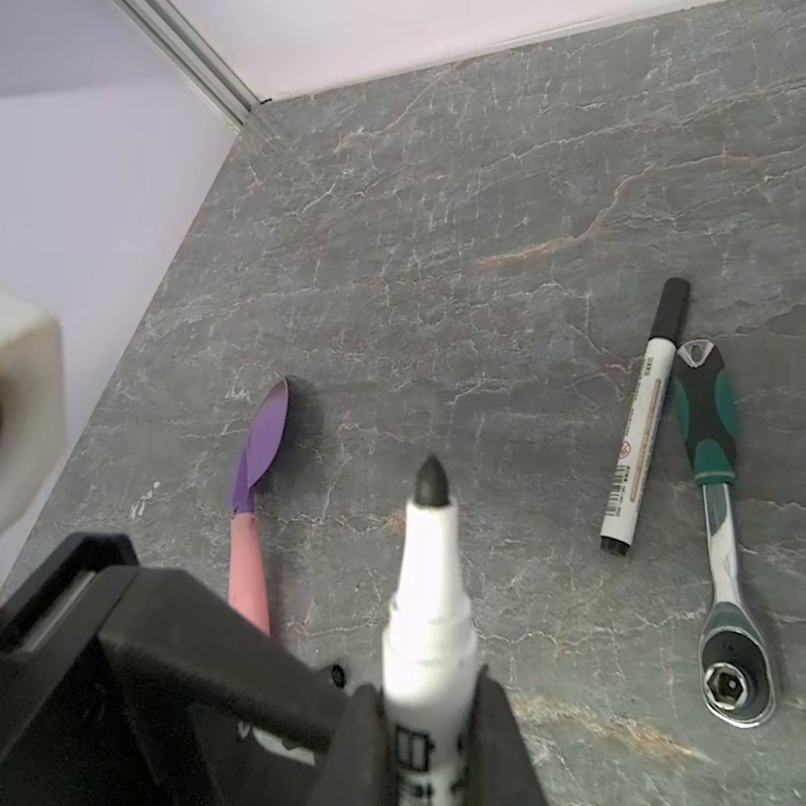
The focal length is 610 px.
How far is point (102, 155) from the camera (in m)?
0.62
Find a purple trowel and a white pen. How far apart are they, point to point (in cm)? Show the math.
Purple trowel: pixel (270, 419), depth ≈ 43.0 cm
White pen: pixel (427, 637), depth ≈ 8.4 cm
Difference in the image plane ≈ 10.5 cm
Depth difference = 43.0 - 8.4 = 34.6 cm
Distance = √(difference in the image plane² + depth difference²) = √(10.5² + 34.6²) = 36.2 cm
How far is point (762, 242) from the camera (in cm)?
31.3
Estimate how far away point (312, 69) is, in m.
0.64
